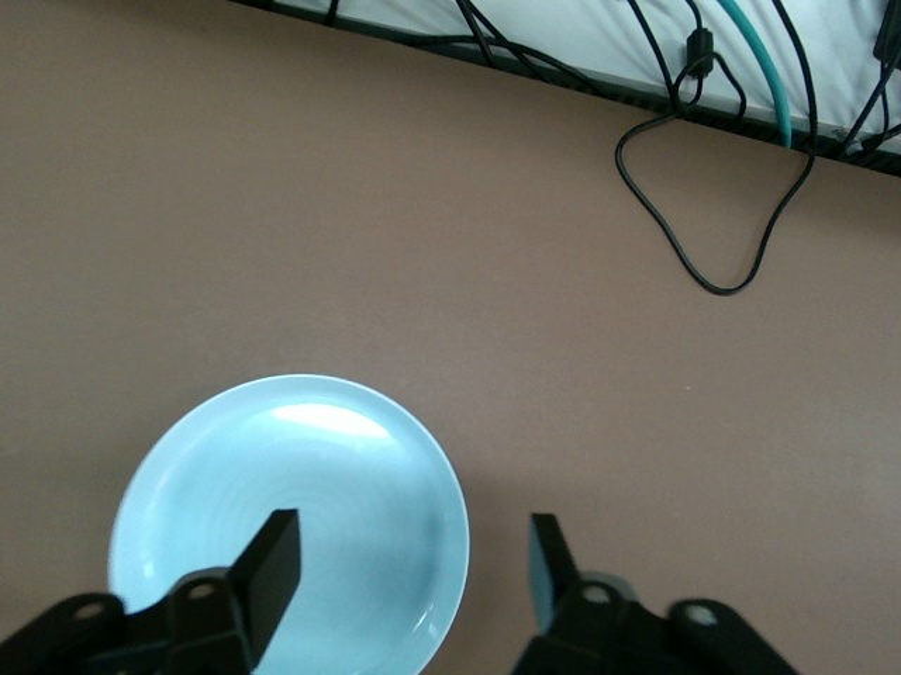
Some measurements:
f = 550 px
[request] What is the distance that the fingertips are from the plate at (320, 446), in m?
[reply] 0.158 meters.
